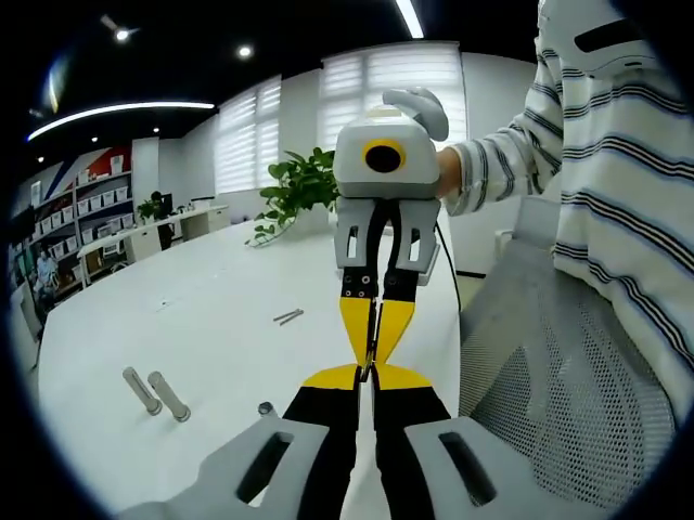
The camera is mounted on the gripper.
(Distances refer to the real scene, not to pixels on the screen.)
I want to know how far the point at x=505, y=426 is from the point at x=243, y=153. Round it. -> Somewhere around 4.1 m.
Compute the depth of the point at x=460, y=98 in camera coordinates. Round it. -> The camera is 1.8 m from the point at x=460, y=98.
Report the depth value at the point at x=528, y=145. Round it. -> Close to 0.2 m.
